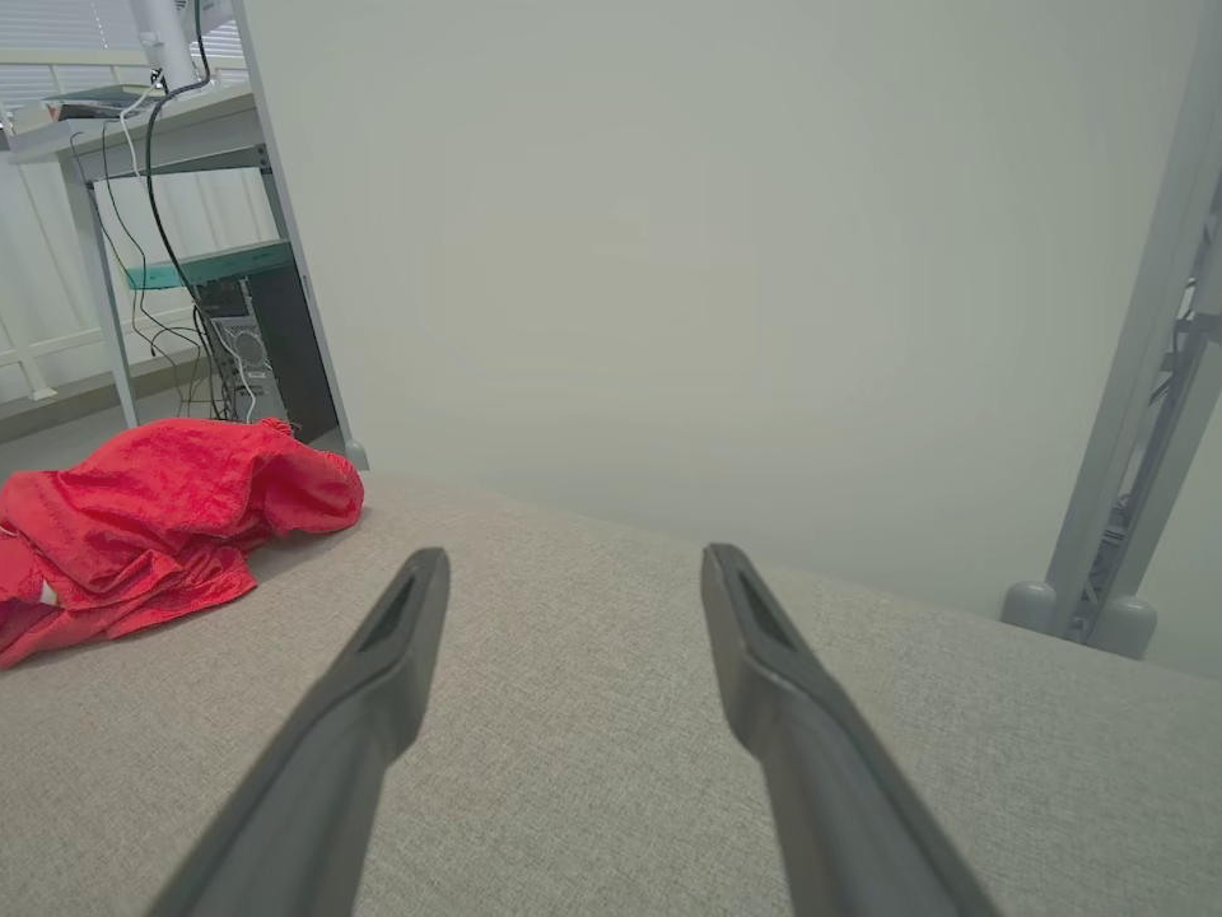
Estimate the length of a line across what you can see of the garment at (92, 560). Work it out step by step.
Physical span ~ 11.1 cm
Endpoints: (64, 472), (116, 635)
Span in pixels = sqrt((116 - 64)**2 + (635 - 472)**2) = 171 px
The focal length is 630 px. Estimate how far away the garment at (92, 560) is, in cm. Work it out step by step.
Distance from the camera = focal length * physical span / span in pixels = 630 * 11.1 / 171 = 40.9 cm
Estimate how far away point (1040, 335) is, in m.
0.50
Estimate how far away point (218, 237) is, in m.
2.27
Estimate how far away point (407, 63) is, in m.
0.70
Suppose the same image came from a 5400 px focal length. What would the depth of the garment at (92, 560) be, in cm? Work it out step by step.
Distance from the camera = focal length * physical span / span in pixels = 5400 * 11.1 / 171 = 350.5 cm
